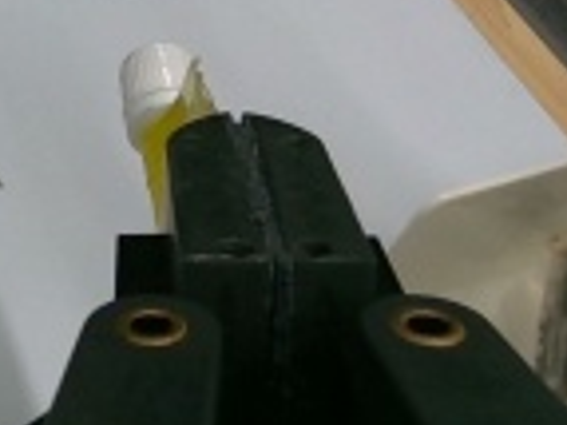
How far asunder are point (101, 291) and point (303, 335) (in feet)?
0.912

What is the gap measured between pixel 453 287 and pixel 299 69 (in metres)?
0.142

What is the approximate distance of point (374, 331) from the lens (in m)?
0.074

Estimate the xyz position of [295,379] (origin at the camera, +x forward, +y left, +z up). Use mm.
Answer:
(83, -1, -15)

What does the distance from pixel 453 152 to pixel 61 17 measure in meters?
0.216

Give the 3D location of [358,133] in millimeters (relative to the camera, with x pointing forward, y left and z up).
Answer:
(450, -37, 41)

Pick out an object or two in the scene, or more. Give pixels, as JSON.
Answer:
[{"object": "cap", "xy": [156, 77]}]

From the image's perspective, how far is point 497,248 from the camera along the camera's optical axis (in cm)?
38.5

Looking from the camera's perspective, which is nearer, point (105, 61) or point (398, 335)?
point (398, 335)

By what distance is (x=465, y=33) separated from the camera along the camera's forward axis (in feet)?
1.730

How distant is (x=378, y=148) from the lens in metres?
0.449

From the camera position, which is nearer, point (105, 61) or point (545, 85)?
point (105, 61)

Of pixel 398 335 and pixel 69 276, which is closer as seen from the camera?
pixel 398 335

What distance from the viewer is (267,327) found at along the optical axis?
0.083 meters

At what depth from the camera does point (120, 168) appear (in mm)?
387

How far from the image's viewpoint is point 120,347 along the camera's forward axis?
68 millimetres

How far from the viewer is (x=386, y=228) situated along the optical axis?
0.420 meters
